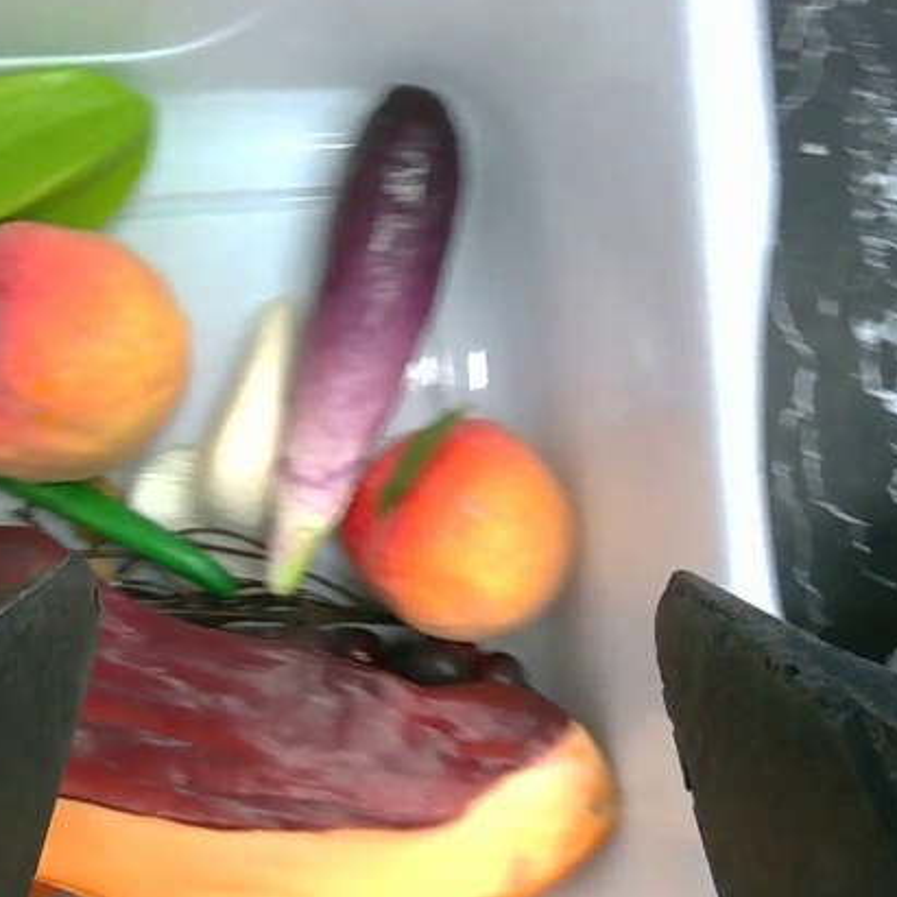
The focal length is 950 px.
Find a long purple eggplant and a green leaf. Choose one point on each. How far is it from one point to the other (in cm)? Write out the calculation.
Long purple eggplant: at (398, 199), depth ≈ 30.2 cm
Green leaf: at (424, 444), depth ≈ 28.7 cm
Gap in the image plane ≈ 7.9 cm
Depth gap = 30.2 − 28.7 = 1.5 cm
Straight-line distance = √(gap in the image plane² + depth gap²) = √(7.9² + 1.5²) = 8.0 cm
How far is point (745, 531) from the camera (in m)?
0.211
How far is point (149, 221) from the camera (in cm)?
33.3
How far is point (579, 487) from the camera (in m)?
0.297
